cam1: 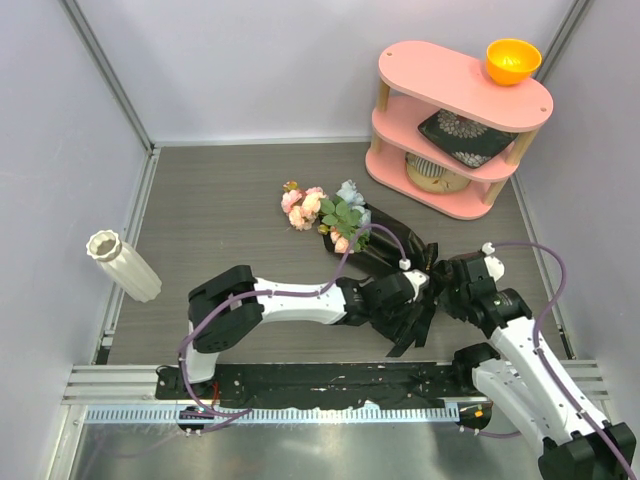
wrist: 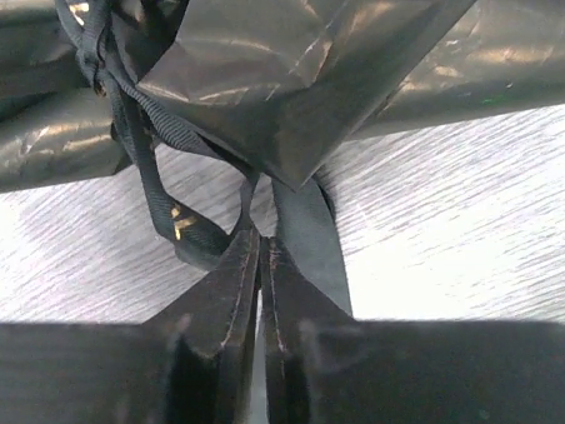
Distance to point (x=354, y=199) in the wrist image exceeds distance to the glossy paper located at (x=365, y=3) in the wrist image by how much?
10.5cm.

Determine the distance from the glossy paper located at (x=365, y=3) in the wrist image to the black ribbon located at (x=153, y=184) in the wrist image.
7.5cm.

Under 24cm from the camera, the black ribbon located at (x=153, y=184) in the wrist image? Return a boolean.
True

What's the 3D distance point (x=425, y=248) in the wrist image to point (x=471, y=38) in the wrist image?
9.9cm.

